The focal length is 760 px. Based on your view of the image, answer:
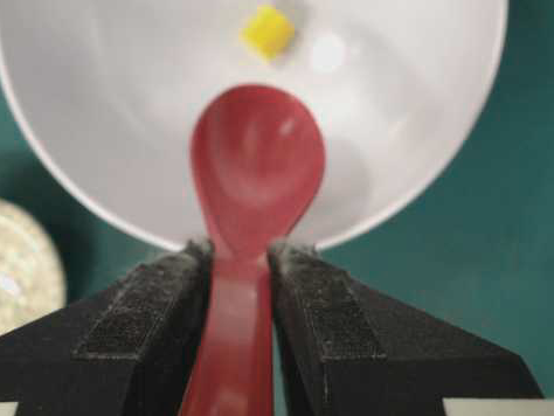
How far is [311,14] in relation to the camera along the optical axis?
26.8cm

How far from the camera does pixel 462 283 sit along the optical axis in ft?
0.948

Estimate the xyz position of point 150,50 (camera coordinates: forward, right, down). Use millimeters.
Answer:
(266, -44, -55)

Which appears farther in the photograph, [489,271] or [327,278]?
[489,271]

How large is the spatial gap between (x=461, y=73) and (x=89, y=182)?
0.380 feet

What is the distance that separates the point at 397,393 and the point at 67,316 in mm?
46

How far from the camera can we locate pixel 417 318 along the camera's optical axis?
0.105m

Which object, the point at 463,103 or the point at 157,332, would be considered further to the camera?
the point at 463,103

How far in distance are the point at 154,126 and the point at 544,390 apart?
7.61 inches

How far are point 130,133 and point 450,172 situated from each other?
0.120 m

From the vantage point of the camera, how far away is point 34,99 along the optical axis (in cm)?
22.7

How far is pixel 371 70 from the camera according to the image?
0.261 metres

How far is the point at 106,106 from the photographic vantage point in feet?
0.812

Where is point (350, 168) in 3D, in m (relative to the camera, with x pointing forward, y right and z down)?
(0.244, 0.023, -0.013)

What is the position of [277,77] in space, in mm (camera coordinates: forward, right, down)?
(270, 0, -46)

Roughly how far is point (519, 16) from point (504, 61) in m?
0.017

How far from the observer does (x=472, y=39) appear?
0.228 m

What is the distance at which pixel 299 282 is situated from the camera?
12.5cm

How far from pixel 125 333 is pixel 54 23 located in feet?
0.558

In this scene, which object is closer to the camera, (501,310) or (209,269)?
(209,269)

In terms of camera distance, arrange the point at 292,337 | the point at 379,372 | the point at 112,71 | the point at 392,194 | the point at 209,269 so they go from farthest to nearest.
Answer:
the point at 112,71, the point at 392,194, the point at 209,269, the point at 292,337, the point at 379,372

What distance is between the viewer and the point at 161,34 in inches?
10.53

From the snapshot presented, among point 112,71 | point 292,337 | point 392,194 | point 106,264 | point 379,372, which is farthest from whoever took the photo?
point 106,264
